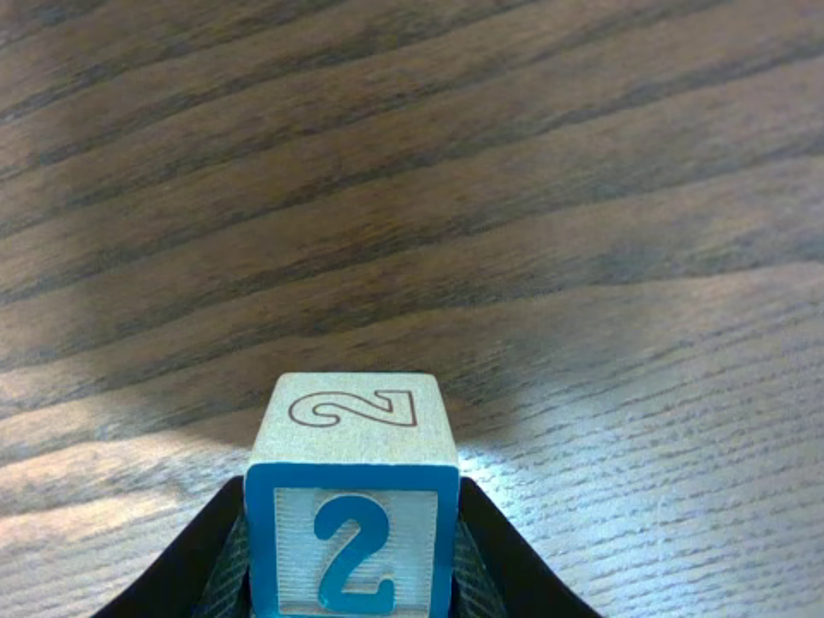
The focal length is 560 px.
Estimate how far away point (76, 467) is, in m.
0.114
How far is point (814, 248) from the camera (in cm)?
9.5
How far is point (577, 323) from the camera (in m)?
0.101
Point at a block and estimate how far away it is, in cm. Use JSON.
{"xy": [351, 488], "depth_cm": 7.4}
